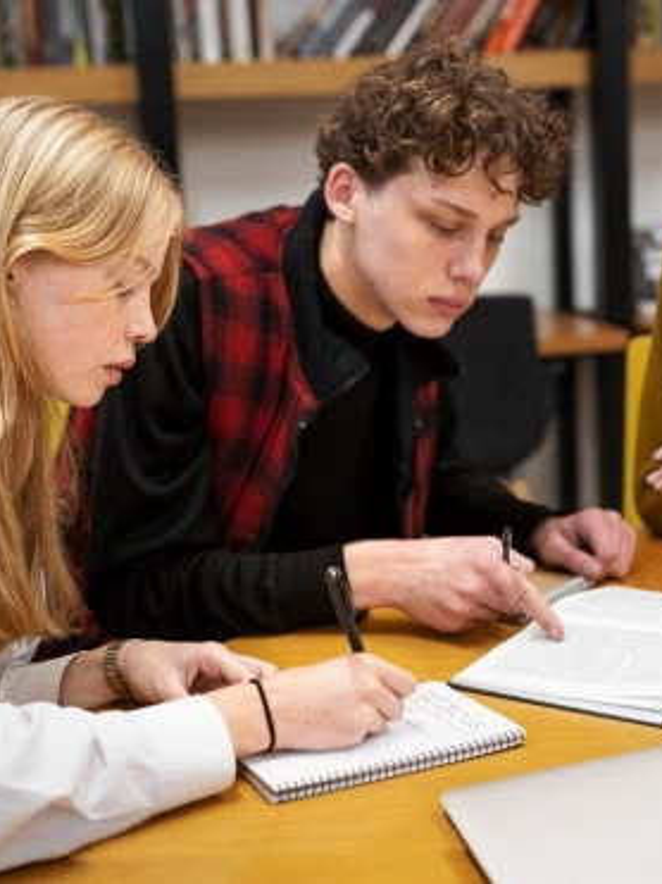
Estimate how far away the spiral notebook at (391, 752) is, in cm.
114.9
